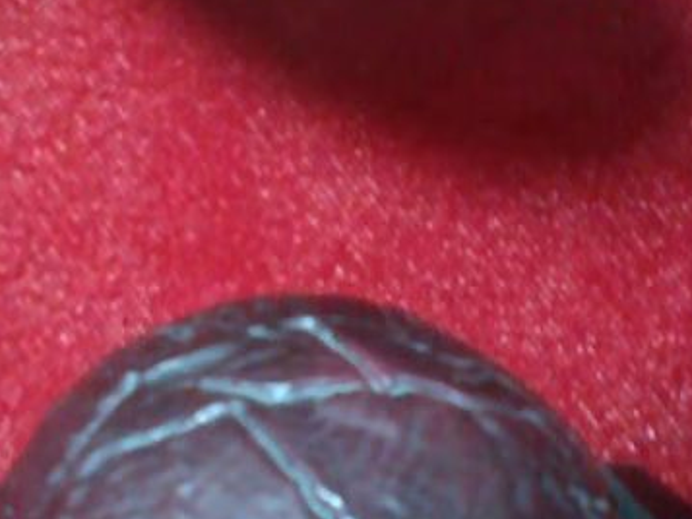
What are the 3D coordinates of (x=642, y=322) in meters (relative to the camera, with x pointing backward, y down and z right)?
(-0.143, 0.007, 0.035)

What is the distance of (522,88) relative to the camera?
0.14 m

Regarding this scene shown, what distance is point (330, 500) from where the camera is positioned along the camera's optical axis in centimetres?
8.2

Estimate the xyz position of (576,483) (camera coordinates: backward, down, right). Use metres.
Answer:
(-0.093, 0.017, 0.018)

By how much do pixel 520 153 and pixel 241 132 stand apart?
1.30 inches

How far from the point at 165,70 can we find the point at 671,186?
61 millimetres

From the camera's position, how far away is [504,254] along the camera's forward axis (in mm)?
141

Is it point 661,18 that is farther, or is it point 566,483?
point 661,18

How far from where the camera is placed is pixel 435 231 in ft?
0.46

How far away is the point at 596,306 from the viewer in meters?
0.14

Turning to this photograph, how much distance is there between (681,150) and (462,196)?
0.03 metres

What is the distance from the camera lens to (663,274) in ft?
0.47

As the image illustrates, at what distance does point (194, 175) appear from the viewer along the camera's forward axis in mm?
138

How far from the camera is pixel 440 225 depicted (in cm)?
14.0

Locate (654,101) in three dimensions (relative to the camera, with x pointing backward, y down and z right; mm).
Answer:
(-140, -18, 36)

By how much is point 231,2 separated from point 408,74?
0.02 meters

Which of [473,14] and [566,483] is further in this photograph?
[473,14]

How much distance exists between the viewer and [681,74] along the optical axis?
0.460ft

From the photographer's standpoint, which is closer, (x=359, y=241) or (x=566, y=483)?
(x=566, y=483)

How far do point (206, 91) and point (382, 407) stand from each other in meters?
0.06
